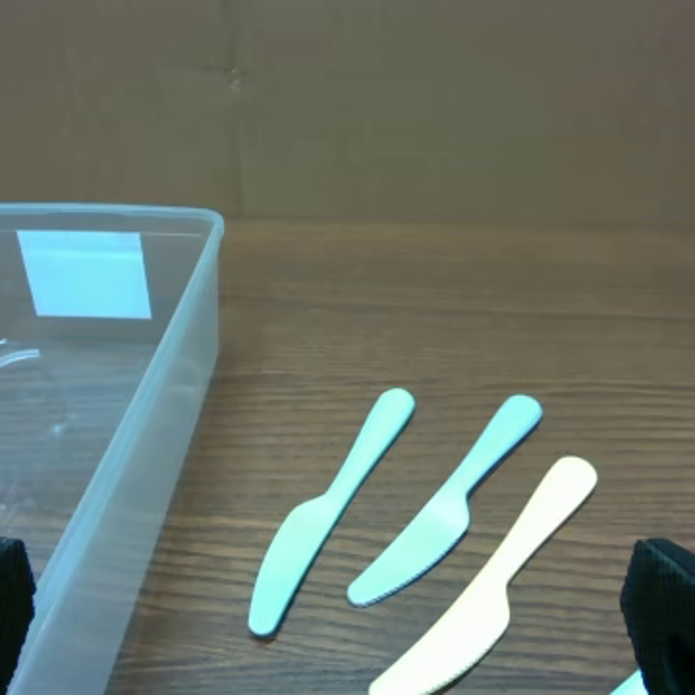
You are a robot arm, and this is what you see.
Operator: Estimate how far from the lens the pale blue knife near [313, 518] is. (Unit: cm) Return JSON.
Robot: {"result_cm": 31}
